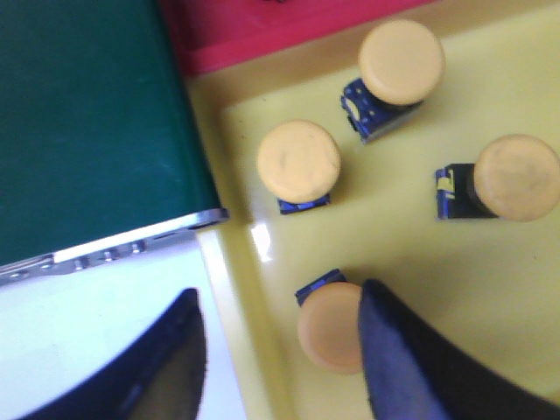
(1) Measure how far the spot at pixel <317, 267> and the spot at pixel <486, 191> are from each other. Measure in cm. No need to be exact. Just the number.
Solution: 11
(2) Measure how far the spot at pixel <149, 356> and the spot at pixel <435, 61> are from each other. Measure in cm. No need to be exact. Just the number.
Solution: 17
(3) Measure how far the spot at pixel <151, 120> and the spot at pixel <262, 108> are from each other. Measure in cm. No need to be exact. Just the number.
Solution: 9
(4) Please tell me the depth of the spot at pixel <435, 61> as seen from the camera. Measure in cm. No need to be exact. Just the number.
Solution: 19
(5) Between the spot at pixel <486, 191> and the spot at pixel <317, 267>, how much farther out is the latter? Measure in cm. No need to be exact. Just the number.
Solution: 7
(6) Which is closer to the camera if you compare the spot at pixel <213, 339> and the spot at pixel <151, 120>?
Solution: spot at pixel <151, 120>
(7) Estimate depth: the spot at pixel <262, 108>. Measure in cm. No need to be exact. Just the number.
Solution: 27
